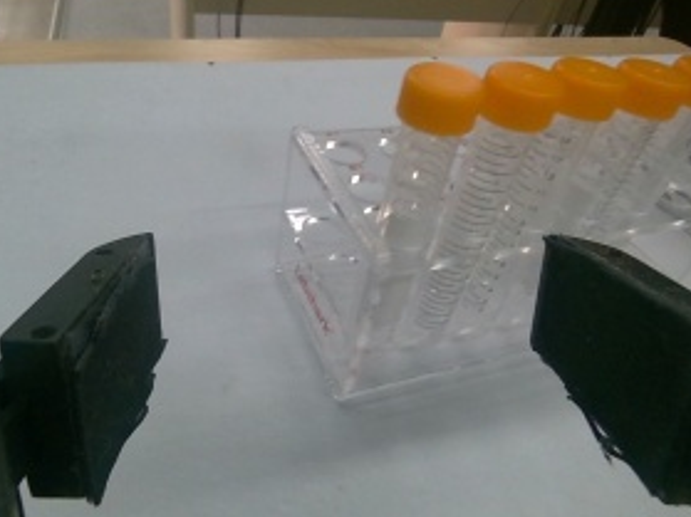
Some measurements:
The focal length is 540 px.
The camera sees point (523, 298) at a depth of 8 inches.
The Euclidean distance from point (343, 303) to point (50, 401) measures 5 inches.
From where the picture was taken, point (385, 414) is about 8 inches away.
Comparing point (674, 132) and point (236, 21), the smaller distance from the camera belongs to point (674, 132).
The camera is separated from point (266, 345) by 9 inches.
